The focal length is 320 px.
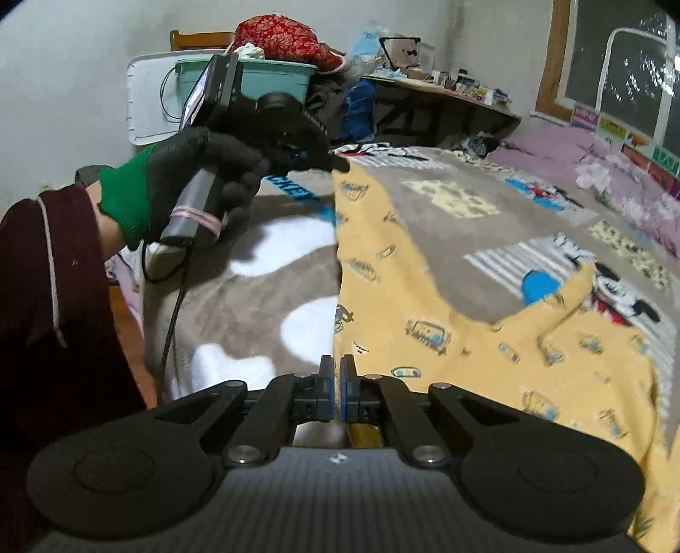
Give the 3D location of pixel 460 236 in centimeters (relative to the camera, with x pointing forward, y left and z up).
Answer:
(36.5, -15.2, 6.3)

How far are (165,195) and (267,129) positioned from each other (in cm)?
10.5

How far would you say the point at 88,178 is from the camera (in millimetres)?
840

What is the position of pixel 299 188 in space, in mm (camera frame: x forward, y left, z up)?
(405, 49, 132)

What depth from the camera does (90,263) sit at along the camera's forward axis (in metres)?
0.160

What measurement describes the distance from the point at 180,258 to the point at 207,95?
147 millimetres

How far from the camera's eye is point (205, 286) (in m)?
0.238

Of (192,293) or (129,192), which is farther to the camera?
(192,293)

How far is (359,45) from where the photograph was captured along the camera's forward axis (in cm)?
127.1

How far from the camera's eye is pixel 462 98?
120.0 cm

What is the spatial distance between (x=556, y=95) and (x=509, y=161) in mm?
639

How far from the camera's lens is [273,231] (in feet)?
1.003

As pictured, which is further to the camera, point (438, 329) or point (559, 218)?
point (559, 218)

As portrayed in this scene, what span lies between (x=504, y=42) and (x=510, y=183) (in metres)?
1.498

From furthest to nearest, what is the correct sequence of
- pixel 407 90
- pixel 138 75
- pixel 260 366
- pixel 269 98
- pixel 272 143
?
pixel 407 90
pixel 138 75
pixel 272 143
pixel 269 98
pixel 260 366

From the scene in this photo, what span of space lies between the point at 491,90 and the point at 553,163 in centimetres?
58.7

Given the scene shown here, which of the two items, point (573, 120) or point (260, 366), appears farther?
point (573, 120)

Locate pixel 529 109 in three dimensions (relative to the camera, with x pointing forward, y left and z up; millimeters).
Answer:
(1371, -1123, 1031)

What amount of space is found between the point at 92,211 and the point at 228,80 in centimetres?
14.7

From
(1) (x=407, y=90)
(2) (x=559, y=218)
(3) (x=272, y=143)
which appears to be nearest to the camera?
(3) (x=272, y=143)

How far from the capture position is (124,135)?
973 mm

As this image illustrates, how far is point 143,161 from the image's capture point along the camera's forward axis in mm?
191

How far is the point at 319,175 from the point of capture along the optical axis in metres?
0.462
